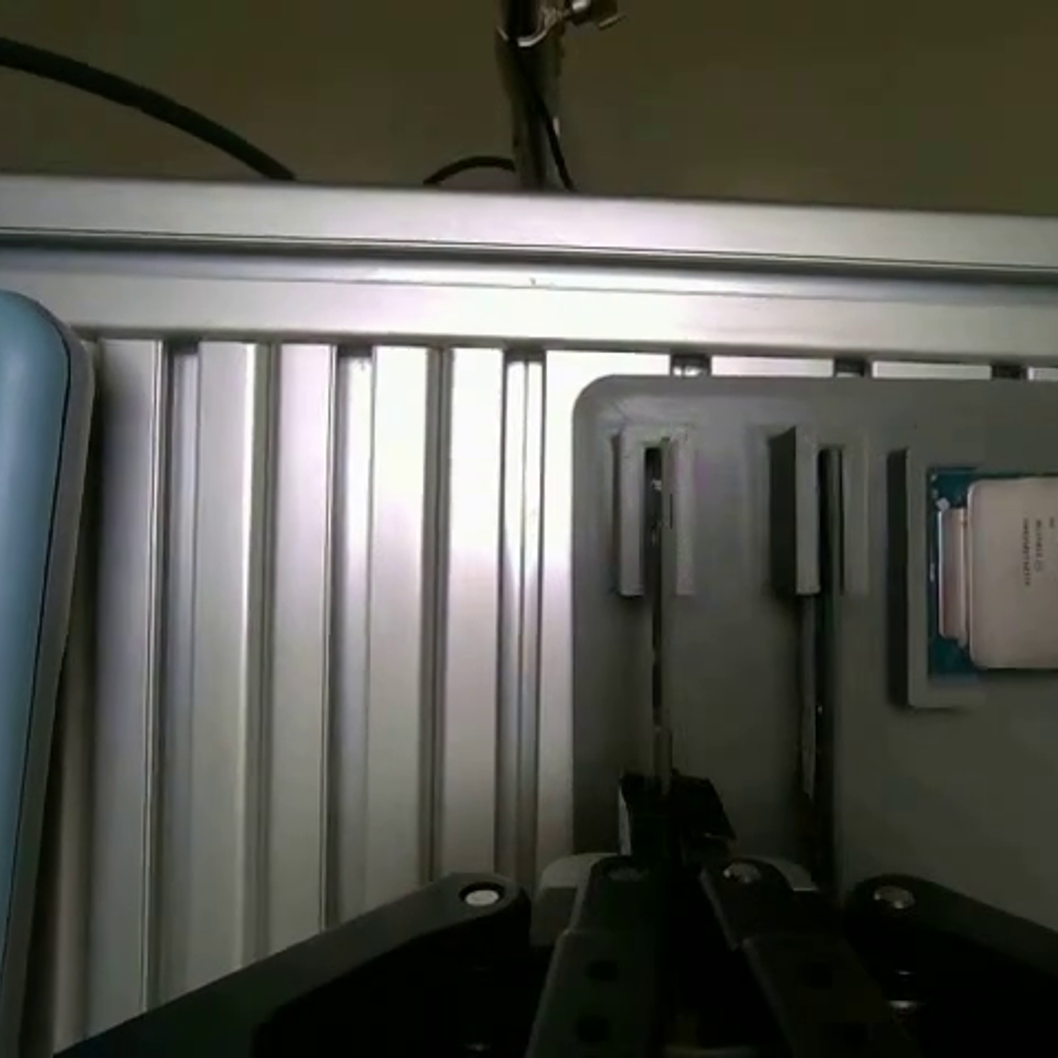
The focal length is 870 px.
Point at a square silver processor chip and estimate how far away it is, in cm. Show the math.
Location: (1048, 541)
Endpoints: (1044, 477), (1044, 668)
Size in pixels = 668 - 477 = 191 px
True size ~ 4.2 cm
Depth = focal length * true size / size in pixels = 870 * 4.2 / 191 = 19.1 cm
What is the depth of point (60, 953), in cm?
19.7
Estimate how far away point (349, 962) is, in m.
0.09
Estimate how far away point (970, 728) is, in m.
0.20
